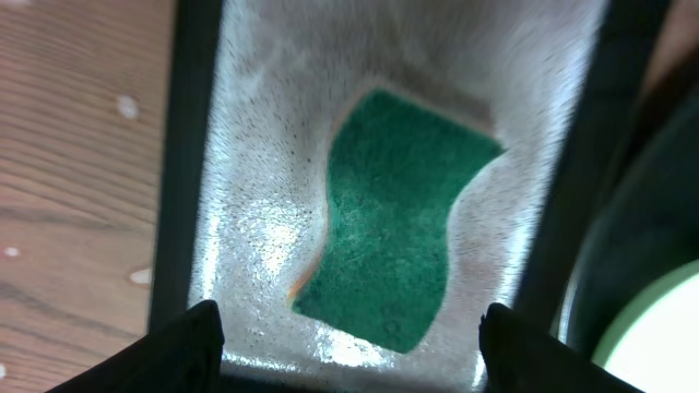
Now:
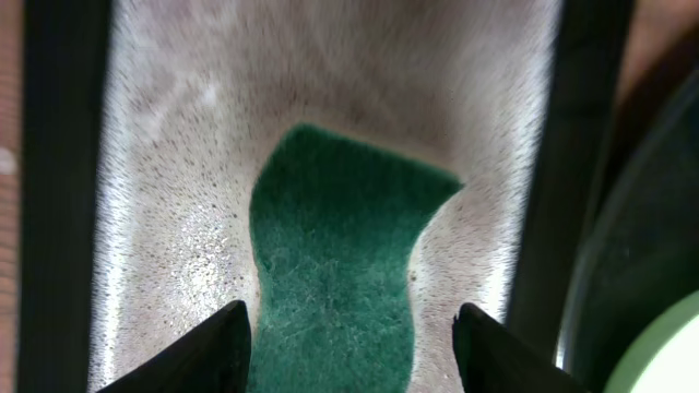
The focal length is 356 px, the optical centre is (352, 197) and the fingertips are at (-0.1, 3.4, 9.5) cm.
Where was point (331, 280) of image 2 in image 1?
[389, 219]
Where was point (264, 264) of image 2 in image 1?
[335, 201]
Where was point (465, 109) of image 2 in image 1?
[512, 86]
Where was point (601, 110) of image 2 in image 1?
[628, 95]
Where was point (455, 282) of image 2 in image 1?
[485, 231]
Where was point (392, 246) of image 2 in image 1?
[440, 196]
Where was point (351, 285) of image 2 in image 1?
[405, 224]
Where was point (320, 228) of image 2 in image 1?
[385, 176]
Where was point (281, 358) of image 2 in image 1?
[342, 277]
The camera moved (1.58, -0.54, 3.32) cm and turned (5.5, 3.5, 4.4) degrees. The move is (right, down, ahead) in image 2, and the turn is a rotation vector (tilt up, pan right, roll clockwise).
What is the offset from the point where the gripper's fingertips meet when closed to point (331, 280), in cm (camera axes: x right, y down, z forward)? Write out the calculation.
Match in image 1: (389, 219)
Lens distortion: small
Without the rotation = (389, 219) rotated by (-5.5, -3.5, -4.4) degrees = (370, 251)
Disparity in x = 370 − 331 = 39 px
Pixels from centre = 370 − 352 = 18 px
Depth = (focal length × move right − pixels from centre × move ahead) / disparity = (356 × 1.58 − 18 × 3.32) / 39 = (562.48 − 59.76) / 39 = 502.72 / 39 = 12.9 cm
Right of the camera = (x − centre x) × depth / focal length = (331 − 352) × 12.9 / 356 = -0.8 cm
Down from the camera = (y − centre y) × depth / focal length = (280 − 197) × 12.9 / 356 = 3.0 cm
From the fingertips = (right, down, depth) − fingertips = (-0.8, 3.0, 12.9) − (-0.1, 3.4, 9.5) = (-0.7, -0.4, 3.4) cm
Between the fingers? no
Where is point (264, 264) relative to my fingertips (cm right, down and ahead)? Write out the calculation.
Match in image 1: (335, 201)
Lens distortion: small
Without the rotation = (335, 201) rotated by (-5.5, -3.5, -4.4) degrees = (315, 238)
Disparity in x = 315 − 264 = 51 px
Pixels from centre = 315 − 352 = -37 px
Depth = (focal length × move right − pixels from centre × move ahead) / disparity = (356 × 1.58 − (-37) × 3.32) / 51 = (562.48 − (-122.84)) / 51 = 685.32 / 51 = 13.4 cm
Right of the camera = (x − centre x) × depth / focal length = (264 − 352) × 13.4 / 356 = -3.3 cm
Down from the camera = (y − centre y) × depth / focal length = (264 − 197) × 13.4 / 356 = 2.5 cm
From the fingertips = (right, down, depth) − fingertips = (-3.3, 2.5, 13.4) − (-0.1, 3.4, 9.5) = (-3.2, -0.9, 3.9) cm
Between the fingers? no
